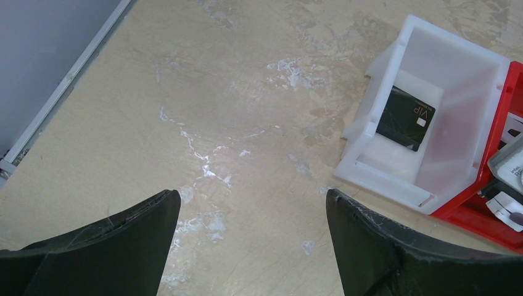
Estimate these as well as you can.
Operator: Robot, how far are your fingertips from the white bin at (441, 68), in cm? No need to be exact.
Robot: ~30 cm
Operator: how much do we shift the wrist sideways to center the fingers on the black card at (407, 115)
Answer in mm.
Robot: Right 190 mm
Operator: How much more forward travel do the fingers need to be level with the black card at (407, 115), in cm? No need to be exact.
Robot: ~18 cm
